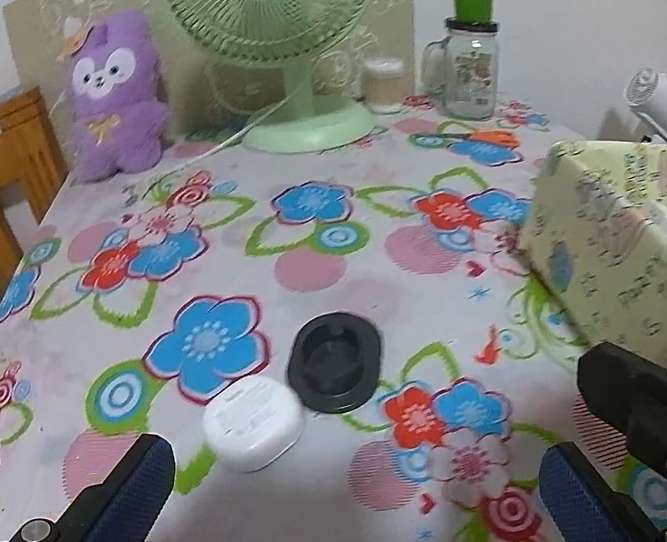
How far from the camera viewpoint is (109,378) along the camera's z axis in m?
0.257

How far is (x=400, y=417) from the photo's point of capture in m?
0.222

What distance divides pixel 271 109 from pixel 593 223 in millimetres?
412

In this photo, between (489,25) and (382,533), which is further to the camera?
(489,25)

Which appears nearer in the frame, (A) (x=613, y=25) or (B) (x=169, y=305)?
(B) (x=169, y=305)

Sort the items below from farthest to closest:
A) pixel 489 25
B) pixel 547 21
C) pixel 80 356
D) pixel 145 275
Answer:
1. pixel 547 21
2. pixel 489 25
3. pixel 145 275
4. pixel 80 356

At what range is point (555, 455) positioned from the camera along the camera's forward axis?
0.302 feet

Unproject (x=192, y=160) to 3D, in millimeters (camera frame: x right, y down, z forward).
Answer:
(-175, -139, 516)

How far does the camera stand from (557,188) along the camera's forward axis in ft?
0.825

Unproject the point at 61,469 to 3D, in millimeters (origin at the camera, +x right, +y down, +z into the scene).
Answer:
(-162, 111, 203)

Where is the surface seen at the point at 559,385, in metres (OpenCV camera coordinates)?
(0.131, 0.064, 0.224)

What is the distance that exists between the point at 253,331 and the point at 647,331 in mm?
233

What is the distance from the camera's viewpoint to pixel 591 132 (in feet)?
2.590

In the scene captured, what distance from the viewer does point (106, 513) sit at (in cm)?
7.2

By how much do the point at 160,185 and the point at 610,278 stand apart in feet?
1.478

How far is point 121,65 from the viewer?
1.518ft

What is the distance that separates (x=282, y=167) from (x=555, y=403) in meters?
0.363

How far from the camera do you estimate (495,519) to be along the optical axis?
0.558ft

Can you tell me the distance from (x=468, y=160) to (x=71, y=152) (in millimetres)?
558

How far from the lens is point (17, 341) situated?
29.1 cm

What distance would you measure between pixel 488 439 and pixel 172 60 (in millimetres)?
603

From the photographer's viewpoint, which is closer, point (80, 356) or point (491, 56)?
point (80, 356)

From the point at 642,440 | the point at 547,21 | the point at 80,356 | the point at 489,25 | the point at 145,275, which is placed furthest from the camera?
the point at 547,21
